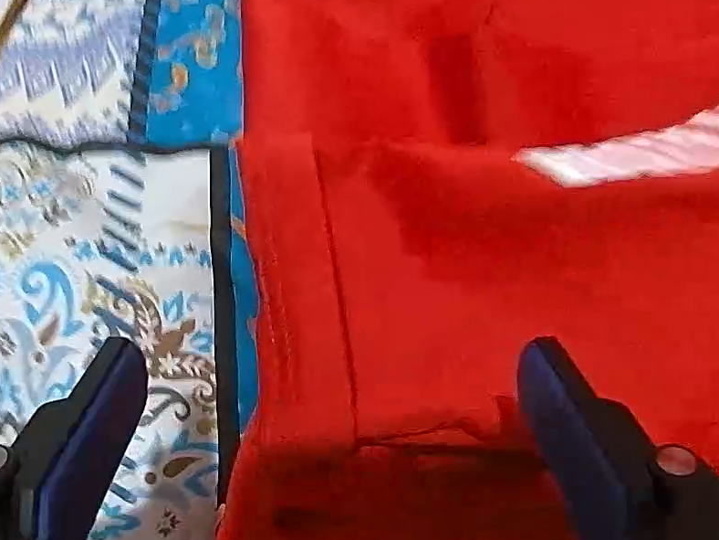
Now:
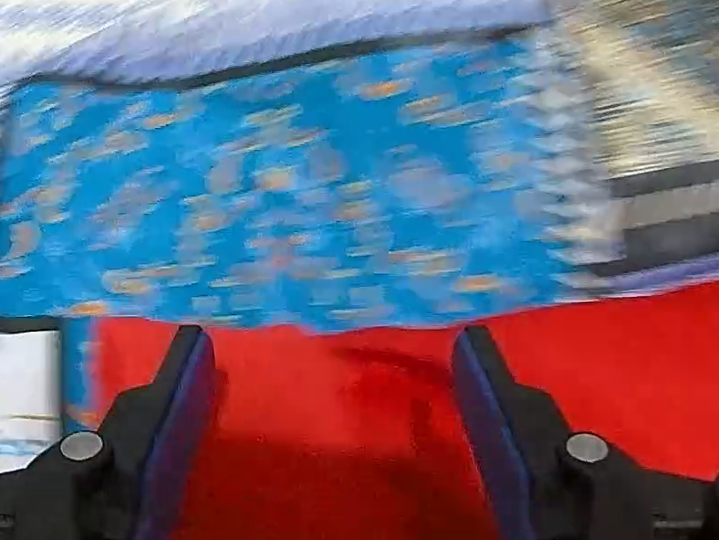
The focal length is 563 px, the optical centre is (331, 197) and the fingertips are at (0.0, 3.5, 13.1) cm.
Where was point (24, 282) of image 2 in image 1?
[180, 115]
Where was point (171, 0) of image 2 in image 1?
out of view
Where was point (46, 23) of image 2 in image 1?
out of view
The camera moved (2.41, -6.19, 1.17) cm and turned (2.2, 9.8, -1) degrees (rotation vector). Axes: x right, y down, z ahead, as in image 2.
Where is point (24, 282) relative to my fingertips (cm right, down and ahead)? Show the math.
Match in image 1: (180, 115)
Lens distortion: too large to triangulate
Estimated depth ≈ 20.0 cm
Right of the camera ≈ -12.4 cm
Down from the camera ≈ 3.4 cm
From the fingertips = (right, down, depth) − fingertips = (-12.4, 3.4, 20.0) − (0.0, 3.5, 13.1) = (-12.4, -0.1, 6.9) cm
Between the fingers? no
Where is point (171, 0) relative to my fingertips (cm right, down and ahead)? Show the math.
Match in image 1: out of view, so can't triangulate
Estimated depth ≈ 28.0 cm
Right of the camera ≈ -8.6 cm
Down from the camera ≈ -10.6 cm
From the fingertips = (right, down, depth) − fingertips = (-8.6, -10.6, 28.0) − (0.0, 3.5, 13.1) = (-8.6, -14.1, 14.9) cm
Between the fingers? no
